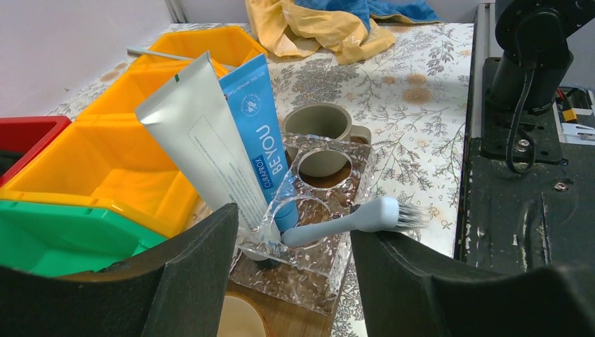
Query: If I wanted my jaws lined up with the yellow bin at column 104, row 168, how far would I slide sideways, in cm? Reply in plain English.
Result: Taken left-right from the claw, the yellow bin at column 104, row 168 is located 25.8 centimetres left.
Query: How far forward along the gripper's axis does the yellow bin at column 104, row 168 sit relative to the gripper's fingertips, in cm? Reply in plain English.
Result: The approach-axis offset between the TCP and the yellow bin at column 104, row 168 is 17.8 centimetres.
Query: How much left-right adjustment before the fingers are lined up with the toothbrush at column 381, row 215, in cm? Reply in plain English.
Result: The sideways correction needed to align the end effector with the toothbrush at column 381, row 215 is 3.1 centimetres right.
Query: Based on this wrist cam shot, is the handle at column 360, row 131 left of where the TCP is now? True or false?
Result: False.
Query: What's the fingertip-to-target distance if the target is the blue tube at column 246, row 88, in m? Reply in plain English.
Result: From the end effector fingertips to the blue tube at column 246, row 88 it is 0.082 metres.
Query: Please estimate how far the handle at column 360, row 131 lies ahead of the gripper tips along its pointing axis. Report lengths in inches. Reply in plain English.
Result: Projected onto the approach axis, the distance from the fingertips to the handle at column 360, row 131 comes to 5.0 inches.
